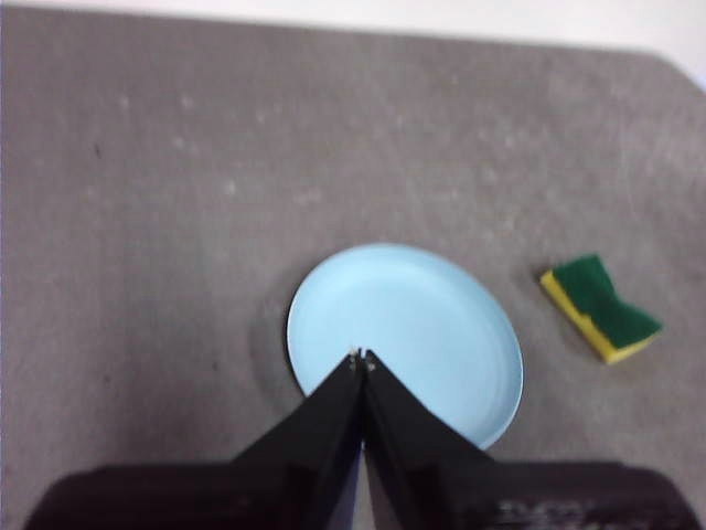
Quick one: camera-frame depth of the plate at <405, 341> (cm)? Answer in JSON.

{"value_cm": 43.5}

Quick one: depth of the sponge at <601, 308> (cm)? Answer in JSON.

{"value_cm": 47.9}

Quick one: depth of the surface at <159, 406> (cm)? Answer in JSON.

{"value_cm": 35.5}

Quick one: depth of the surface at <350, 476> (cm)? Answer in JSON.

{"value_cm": 10.9}

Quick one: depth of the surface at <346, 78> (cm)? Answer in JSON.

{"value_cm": 68.2}

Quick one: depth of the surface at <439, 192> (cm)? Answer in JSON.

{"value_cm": 58.2}

